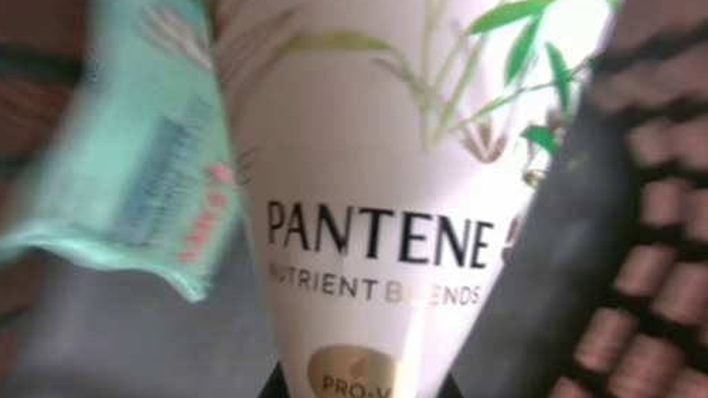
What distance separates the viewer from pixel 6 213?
0.536 ft

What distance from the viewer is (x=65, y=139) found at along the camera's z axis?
168 mm

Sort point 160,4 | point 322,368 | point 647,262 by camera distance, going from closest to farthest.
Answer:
point 322,368, point 160,4, point 647,262

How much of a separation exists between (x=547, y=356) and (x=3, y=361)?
243 mm

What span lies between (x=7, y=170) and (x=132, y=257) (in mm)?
52

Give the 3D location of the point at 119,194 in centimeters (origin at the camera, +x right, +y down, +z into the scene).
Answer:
(-8.8, -0.2, 17.1)

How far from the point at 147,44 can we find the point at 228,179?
55mm

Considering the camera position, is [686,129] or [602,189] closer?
[686,129]

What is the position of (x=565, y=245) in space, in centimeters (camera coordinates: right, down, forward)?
(9.5, 2.1, 20.6)

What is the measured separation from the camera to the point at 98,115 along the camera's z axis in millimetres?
165

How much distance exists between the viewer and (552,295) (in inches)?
8.29

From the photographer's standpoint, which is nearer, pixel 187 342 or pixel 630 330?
pixel 630 330

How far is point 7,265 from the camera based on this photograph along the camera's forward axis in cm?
17.4

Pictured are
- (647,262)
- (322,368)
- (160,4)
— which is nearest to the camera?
(322,368)

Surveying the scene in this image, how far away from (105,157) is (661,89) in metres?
0.213

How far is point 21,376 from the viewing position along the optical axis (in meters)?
0.209

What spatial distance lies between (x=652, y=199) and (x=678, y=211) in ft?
0.044

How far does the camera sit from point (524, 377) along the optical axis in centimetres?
21.7

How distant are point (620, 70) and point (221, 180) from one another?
0.166 m

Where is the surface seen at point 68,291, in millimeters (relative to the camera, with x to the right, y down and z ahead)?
(-128, 41, 203)

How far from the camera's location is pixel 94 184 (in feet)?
0.557

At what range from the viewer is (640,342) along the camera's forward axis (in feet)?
0.573

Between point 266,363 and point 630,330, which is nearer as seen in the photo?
point 630,330
